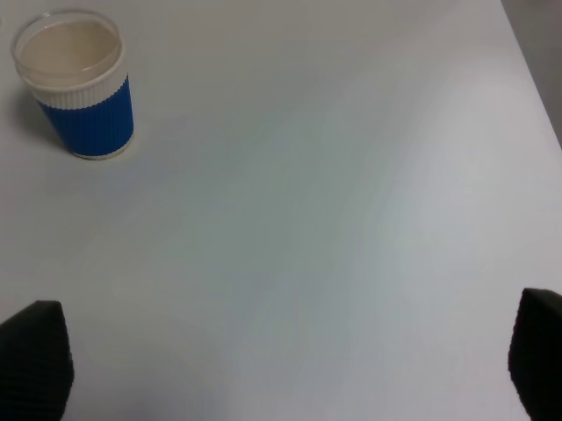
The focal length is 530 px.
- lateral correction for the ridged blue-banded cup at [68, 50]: left
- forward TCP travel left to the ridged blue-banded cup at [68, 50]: 30.2 cm
